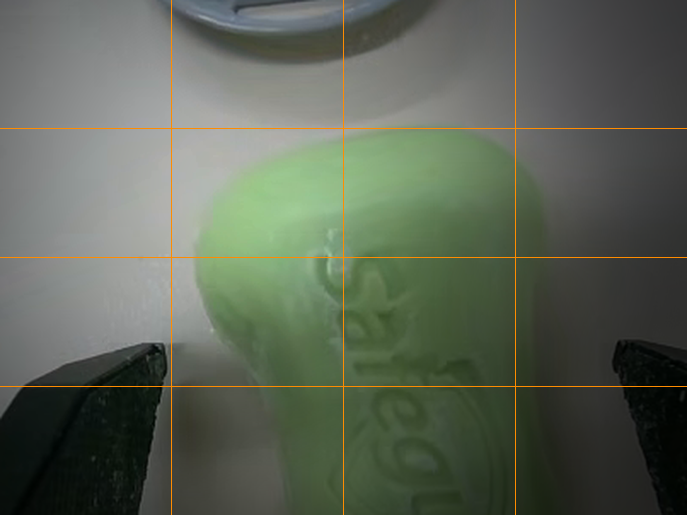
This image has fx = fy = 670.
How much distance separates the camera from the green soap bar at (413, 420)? Approx. 8.1cm
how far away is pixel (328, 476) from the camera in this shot Approx. 8.2cm
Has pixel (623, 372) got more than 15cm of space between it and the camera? No
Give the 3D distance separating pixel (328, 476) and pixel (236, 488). Approx. 2.2cm
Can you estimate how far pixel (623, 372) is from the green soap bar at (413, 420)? Approx. 3.9cm
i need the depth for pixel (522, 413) Approx. 8.4cm
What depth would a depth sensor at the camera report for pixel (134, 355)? Approx. 9.1cm
